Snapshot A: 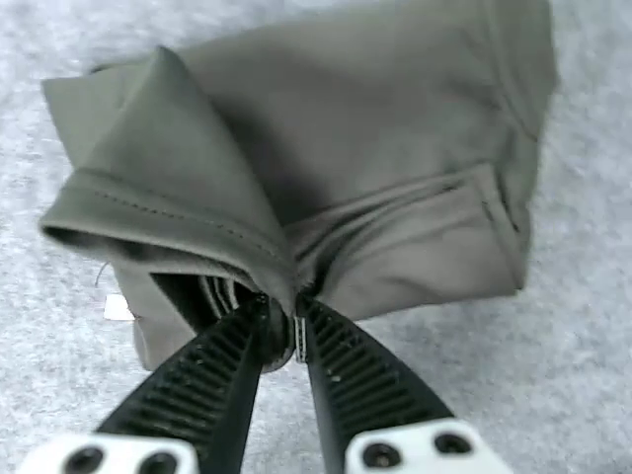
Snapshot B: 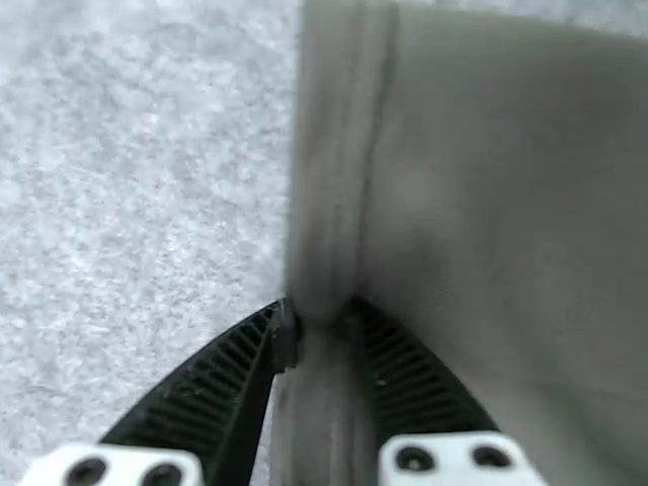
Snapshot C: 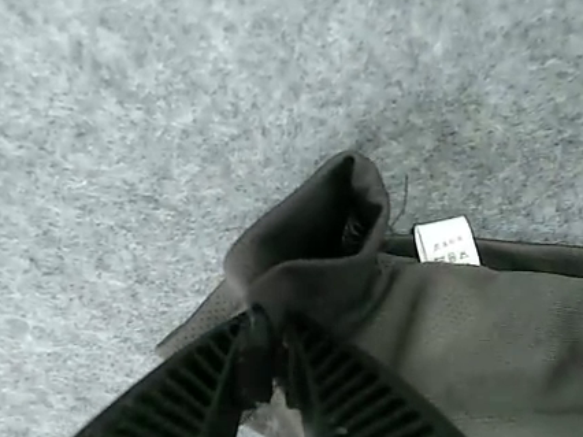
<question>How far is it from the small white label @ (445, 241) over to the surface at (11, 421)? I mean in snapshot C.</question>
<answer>Close to 14.3 centimeters.</answer>
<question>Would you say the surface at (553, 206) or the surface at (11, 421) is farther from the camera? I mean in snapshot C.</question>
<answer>The surface at (11, 421) sits farther back.</answer>
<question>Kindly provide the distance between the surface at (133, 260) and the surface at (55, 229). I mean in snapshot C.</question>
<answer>approx 2.1 centimeters</answer>
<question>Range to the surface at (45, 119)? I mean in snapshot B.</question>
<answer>Maybe 10.5 centimeters.</answer>
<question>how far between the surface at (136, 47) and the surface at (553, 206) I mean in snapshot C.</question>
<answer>Estimated: 11.0 centimeters.</answer>
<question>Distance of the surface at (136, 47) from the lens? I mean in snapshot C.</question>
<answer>Looks like 13.8 centimeters.</answer>
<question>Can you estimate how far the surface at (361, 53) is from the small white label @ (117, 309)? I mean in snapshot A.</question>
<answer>~18.1 centimeters</answer>
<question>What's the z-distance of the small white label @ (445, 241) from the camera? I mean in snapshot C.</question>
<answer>It's 15.9 centimeters away.</answer>
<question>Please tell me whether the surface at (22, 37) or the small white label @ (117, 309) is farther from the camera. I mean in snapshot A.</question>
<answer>The small white label @ (117, 309) is the farther one.</answer>
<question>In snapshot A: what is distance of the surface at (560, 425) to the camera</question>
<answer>About 27.5 centimeters from the camera.</answer>
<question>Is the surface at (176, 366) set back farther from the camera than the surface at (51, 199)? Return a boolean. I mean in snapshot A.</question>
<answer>False</answer>
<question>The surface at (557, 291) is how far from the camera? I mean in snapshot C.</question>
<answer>I'd estimate 16.3 centimeters.</answer>
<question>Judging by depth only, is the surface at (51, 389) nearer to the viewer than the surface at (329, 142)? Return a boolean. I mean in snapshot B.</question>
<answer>False</answer>
